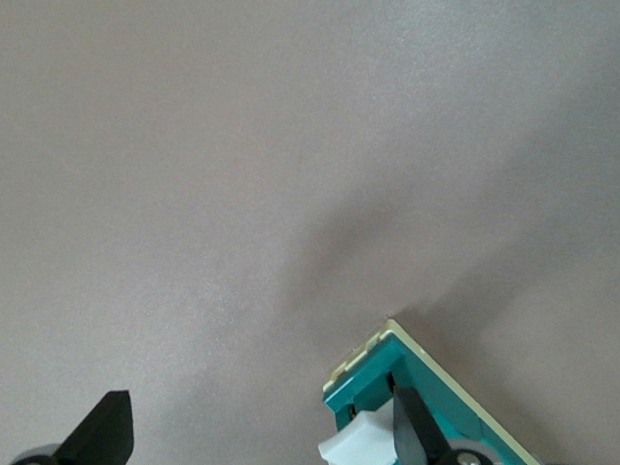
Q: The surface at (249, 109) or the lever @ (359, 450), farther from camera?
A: surface at (249, 109)
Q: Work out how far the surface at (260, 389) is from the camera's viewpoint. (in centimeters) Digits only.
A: 22.6
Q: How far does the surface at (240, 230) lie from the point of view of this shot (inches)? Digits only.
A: 8.5
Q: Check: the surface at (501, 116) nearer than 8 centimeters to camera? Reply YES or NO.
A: NO
